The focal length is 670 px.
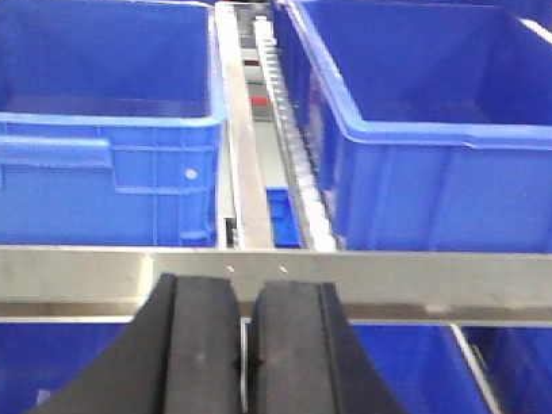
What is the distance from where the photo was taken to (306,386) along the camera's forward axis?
0.091 metres

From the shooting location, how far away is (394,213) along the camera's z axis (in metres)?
0.695

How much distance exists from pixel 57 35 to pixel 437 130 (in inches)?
22.98

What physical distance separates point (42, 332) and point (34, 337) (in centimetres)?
1.7

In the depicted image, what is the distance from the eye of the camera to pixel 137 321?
0.112 meters

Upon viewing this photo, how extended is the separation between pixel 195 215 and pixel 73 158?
134 mm

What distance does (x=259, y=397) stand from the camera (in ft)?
0.290

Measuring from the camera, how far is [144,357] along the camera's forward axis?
9.2 centimetres

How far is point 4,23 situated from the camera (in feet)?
3.010

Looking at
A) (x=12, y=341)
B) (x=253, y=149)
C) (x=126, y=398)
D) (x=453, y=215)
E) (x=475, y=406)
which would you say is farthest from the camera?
(x=12, y=341)

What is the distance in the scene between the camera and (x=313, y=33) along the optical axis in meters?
0.861

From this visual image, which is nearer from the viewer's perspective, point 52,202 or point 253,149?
point 52,202

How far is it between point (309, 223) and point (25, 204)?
32.3 centimetres

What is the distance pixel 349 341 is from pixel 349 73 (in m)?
1.012

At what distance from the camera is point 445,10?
1.047 m

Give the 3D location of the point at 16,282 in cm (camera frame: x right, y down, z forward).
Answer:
(-26.0, 7.6, 66.2)

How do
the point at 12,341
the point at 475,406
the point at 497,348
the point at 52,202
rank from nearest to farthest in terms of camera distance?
the point at 52,202
the point at 475,406
the point at 12,341
the point at 497,348

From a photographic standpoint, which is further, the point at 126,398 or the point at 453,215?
the point at 453,215

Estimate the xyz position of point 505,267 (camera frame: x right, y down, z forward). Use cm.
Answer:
(23.9, 6.3, 73.0)

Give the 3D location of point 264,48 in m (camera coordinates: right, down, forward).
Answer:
(-0.023, -0.322, 1.344)

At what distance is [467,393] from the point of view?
1077 mm

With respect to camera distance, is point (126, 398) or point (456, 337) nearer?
point (126, 398)

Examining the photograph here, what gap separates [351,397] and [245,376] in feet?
0.051
